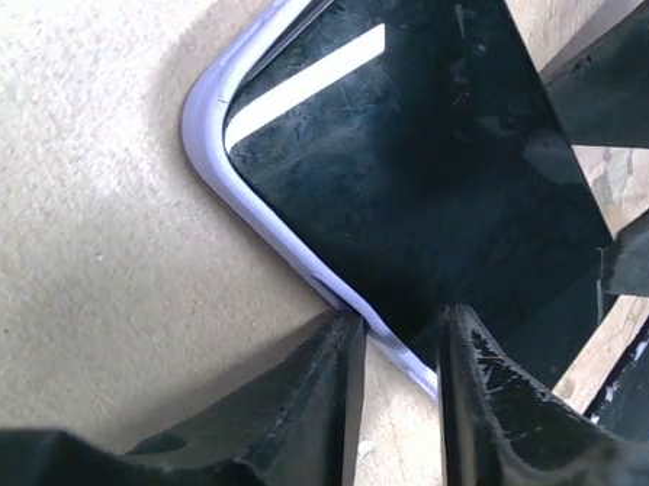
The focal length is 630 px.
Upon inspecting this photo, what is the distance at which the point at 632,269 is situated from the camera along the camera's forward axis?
110mm

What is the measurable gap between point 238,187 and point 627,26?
0.117 m

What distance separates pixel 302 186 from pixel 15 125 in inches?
1.87

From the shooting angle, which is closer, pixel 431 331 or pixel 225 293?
pixel 225 293

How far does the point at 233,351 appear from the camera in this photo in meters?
0.137

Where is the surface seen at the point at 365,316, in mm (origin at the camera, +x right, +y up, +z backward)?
(10, -17, -144)

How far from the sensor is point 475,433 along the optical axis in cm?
7.6

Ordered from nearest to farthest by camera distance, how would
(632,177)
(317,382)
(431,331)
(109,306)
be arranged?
(317,382) < (109,306) < (431,331) < (632,177)

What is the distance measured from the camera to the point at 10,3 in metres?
0.098

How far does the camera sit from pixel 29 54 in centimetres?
10.1

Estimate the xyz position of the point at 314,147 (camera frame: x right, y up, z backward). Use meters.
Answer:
(-0.002, 0.018, -0.121)

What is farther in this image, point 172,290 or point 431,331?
point 431,331

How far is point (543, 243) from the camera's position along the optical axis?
0.168 m

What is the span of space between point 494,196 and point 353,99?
49mm

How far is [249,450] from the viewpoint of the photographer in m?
0.070

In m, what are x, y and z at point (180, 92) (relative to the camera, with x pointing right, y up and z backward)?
(-0.025, 0.027, -0.117)

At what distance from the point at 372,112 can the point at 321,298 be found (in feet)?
0.151

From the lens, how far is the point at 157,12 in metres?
0.111

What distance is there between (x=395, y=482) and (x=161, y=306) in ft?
0.316

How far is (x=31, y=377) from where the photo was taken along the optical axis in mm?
114

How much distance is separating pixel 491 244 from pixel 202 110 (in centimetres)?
8.0

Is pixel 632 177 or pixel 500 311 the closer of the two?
pixel 500 311

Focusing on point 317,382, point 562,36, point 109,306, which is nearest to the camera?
point 317,382
